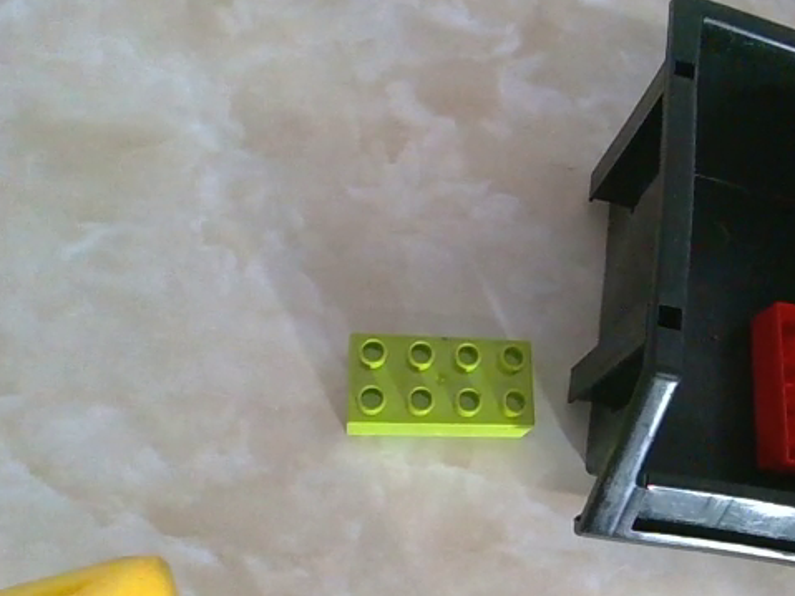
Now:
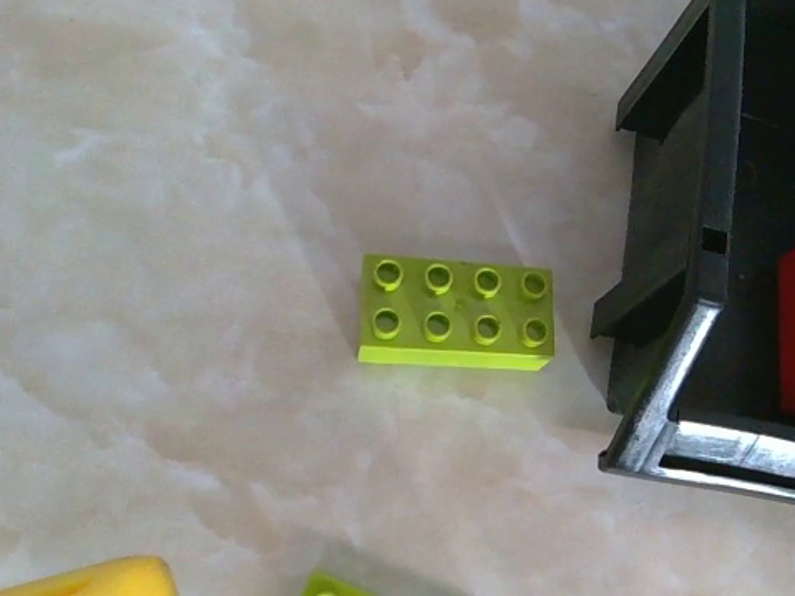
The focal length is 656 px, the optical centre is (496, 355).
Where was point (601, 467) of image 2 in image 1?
[577, 531]
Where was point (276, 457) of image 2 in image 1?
[269, 530]
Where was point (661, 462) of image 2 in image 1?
[634, 526]
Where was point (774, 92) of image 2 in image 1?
[742, 160]
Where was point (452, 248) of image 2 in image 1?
[436, 323]
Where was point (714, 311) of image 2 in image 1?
[672, 383]
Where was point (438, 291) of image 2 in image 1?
[421, 367]
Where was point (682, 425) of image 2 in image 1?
[652, 490]
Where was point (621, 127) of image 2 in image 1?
[594, 197]
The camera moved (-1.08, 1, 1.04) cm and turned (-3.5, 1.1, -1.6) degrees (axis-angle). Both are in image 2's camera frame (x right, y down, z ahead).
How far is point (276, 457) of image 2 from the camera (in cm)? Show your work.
Same point in image 1: (269, 530)
Lens distortion: small
Corrected for the turn = (269, 530) rotated by (3.5, -1.1, 1.6) degrees = (254, 482)
Parallax in y = 482 - 457 = 25 px
Pixels from centre = 482 - 355 = 127 px
Depth = (focal length * move down - pixels from centre * move ahead) / parallax = (656 * 1 - 127 * 1.04) / 25 = (656 - 132.08) / 25 = 523.92 / 25 = 21.0 cm
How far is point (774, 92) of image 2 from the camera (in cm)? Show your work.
Same point in image 1: (742, 160)
Lens distortion: small
Corrected for the turn = (742, 160) rotated by (3.5, -1.1, 1.6) degrees = (738, 124)
Parallax in x = 738 - 774 = -36 px
Pixels from centre = 738 - 496 = 242 px
Depth = (focal length * move right - pixels from centre * move ahead) / parallax = (656 * (-1.08) - 242 * 1.04) / (-36) = (-708.48 - 251.68) / (-36) = -960.16 / (-36) = 26.7 cm
